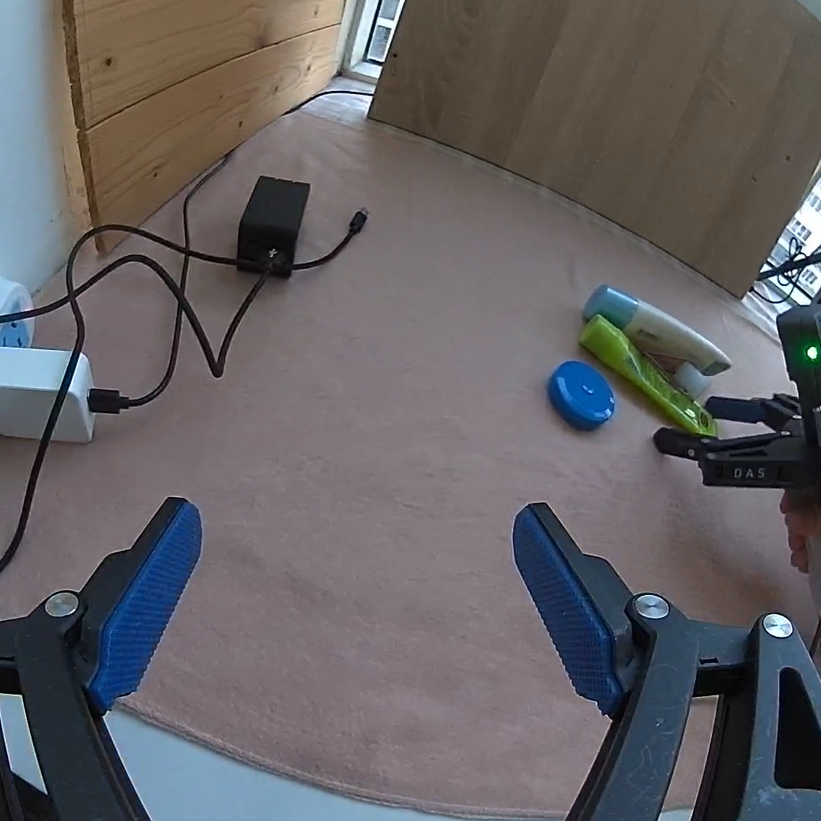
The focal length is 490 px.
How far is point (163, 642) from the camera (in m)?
0.17
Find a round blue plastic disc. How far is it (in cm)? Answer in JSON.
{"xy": [582, 394], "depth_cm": 29.7}
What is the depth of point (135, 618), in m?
0.07
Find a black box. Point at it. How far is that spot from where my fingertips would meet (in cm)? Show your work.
Where the fingertips would meet: at (356, 497), depth ≈ 13.1 cm
Black box: at (274, 226), depth ≈ 28.7 cm
Ahead = object depth - fingertip depth = 28.7 - 13.1 = 15.6 cm
Right of the fingertips ≈ -5.1 cm
Down from the fingertips ≈ -12.3 cm
Distance = √(ahead² + right² + down²) = √(15.6² + (-5.1)² + (-12.3)²) = 20.5 cm
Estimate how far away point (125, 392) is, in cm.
23.9
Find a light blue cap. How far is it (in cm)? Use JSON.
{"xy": [611, 306], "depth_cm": 33.8}
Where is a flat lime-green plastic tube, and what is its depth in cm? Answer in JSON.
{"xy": [644, 374], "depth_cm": 32.4}
